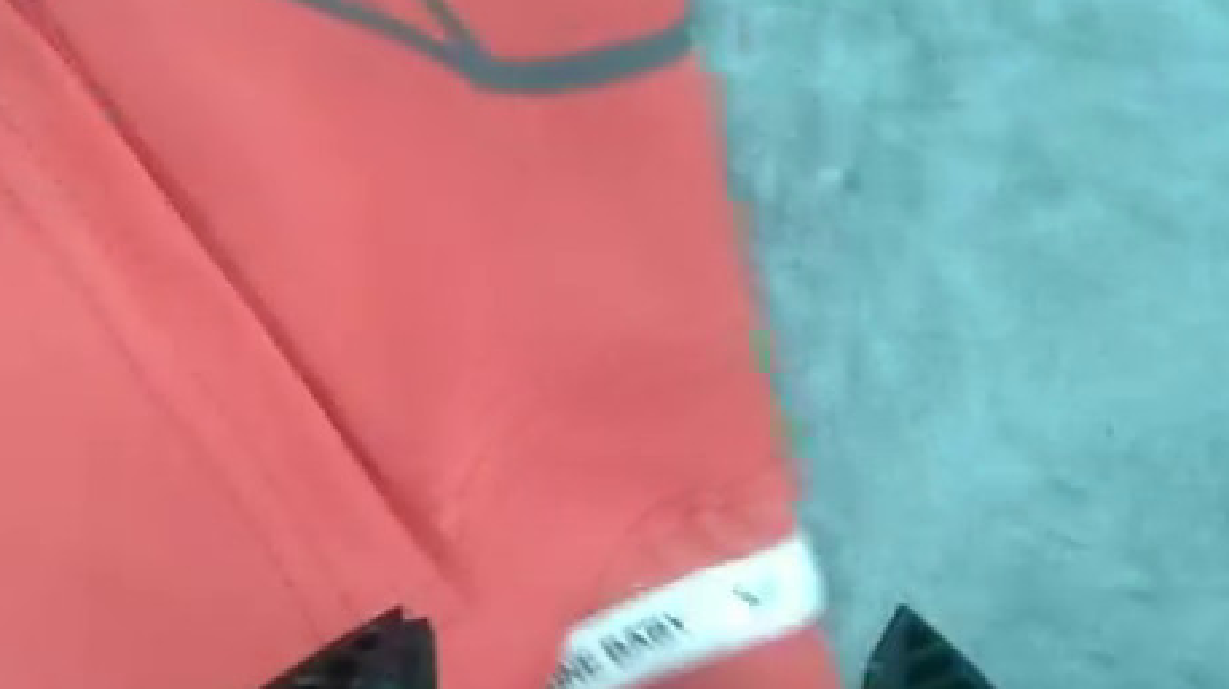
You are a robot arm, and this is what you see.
Input: Checking: how far is the white label from my camera right now?
(1) 180 mm
(2) 292 mm
(3) 474 mm
Output: 1
Input: how big is the white label lengthwise
(1) 90 mm
(2) 29 mm
(3) 62 mm
(4) 43 mm
Output: 4
